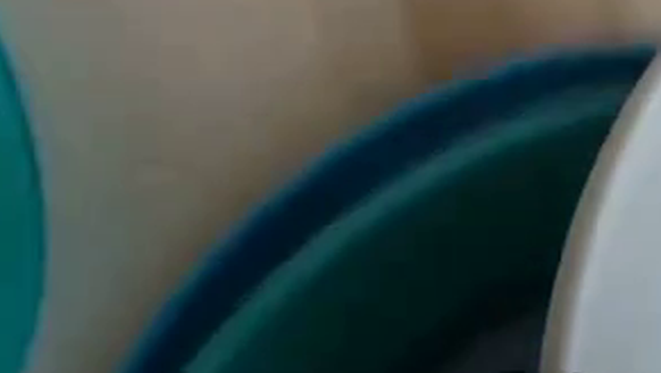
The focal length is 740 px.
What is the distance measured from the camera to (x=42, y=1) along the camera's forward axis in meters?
0.135

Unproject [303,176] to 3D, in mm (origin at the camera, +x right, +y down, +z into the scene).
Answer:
(-5, -2, 149)

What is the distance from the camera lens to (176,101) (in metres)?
0.145

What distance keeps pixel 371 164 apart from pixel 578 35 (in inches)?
2.50

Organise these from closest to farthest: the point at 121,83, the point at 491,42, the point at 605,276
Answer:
the point at 605,276
the point at 121,83
the point at 491,42

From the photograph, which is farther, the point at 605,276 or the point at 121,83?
the point at 121,83

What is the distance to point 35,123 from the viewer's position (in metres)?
0.138

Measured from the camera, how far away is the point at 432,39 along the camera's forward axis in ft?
0.520

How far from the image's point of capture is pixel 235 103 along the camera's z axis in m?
0.148

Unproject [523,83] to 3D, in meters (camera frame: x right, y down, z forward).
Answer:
(0.041, -0.022, 0.153)

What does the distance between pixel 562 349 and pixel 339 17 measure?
87mm

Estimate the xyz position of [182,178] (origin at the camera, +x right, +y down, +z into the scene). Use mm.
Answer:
(-27, -1, 147)

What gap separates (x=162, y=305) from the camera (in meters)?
0.149

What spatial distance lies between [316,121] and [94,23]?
0.042 meters

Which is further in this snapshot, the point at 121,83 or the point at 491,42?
the point at 491,42

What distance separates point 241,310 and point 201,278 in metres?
0.011

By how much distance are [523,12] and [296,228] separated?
71 mm

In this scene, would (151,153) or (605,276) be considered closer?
(605,276)

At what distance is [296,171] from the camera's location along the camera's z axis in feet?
0.504

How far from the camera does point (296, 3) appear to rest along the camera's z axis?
14.8cm

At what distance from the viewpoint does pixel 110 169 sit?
143 mm

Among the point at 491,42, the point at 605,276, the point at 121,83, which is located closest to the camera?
the point at 605,276
